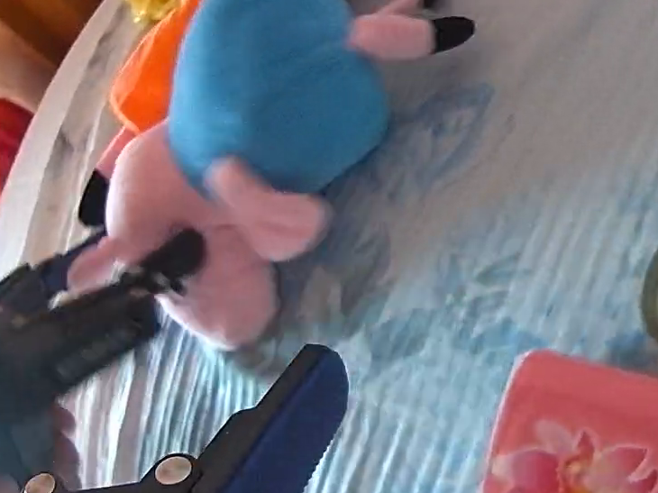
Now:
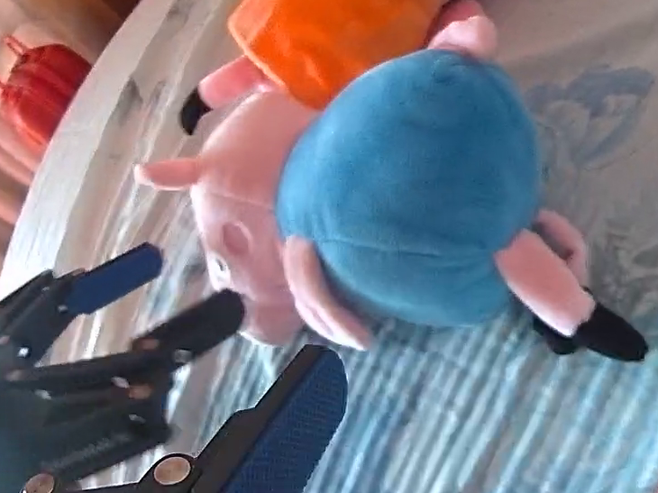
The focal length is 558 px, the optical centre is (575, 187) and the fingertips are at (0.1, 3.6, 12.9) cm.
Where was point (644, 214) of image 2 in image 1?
[483, 230]
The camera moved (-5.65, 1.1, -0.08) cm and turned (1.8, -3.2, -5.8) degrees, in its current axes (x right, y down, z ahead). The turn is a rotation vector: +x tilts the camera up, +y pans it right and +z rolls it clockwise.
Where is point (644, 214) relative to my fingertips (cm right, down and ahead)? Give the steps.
In image 1: (483, 230)
Lens distortion: small
With the camera's turn undone = (483, 230) rotated by (-1.8, 3.2, 5.8) degrees = (510, 239)
Parallax in x = 510 − 644 = -134 px
Pixels from centre = 510 − 575 = -65 px
Depth = (focal length × move right − pixels from centre × move ahead) / parallax = (558 × (-5.65) − (-65) × (-0.08)) / (-134) = (-3152.7 − 5.2) / (-134) = -3157.9 / (-134) = 23.6 cm
Right of the camera = (x − centre x) × depth / focal length = (644 − 575) × 23.6 / 558 = 2.9 cm
Down from the camera = (y − centre y) × depth / focal length = (214 − 187) × 23.6 / 558 = 1.1 cm
Offset = (right, down, depth) − fingertips = (2.9, 1.1, 23.6) − (0.1, 3.6, 12.9) = (2.8, -2.5, 10.7) cm
Is that point where the fingertips would close? no
